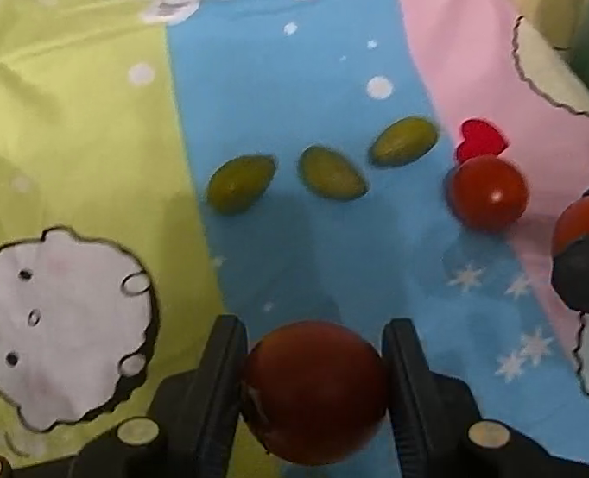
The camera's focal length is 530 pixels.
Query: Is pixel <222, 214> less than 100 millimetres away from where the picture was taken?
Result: no
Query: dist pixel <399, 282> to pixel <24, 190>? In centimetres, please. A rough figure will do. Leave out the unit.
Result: 15
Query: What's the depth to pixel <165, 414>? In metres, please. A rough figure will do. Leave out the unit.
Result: 0.09
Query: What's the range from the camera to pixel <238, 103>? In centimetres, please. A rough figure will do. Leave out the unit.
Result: 22
